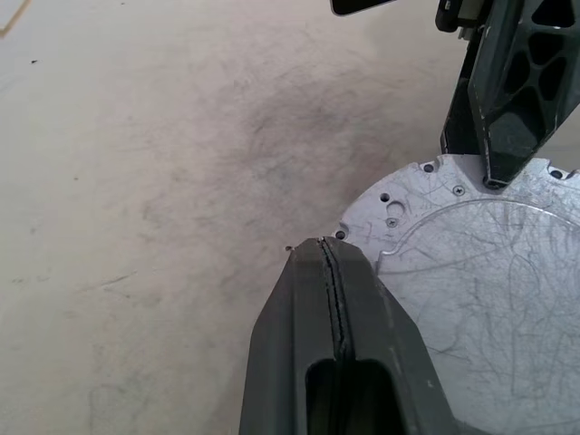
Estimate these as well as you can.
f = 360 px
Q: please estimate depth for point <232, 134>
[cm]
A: Around 18.2cm.
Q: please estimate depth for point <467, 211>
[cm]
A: Around 9.9cm.
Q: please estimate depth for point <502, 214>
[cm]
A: Around 9.7cm.
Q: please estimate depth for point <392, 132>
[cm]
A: Around 16.9cm.
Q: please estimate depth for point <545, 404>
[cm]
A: Around 7.6cm.
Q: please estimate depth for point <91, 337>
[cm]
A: Around 13.1cm.
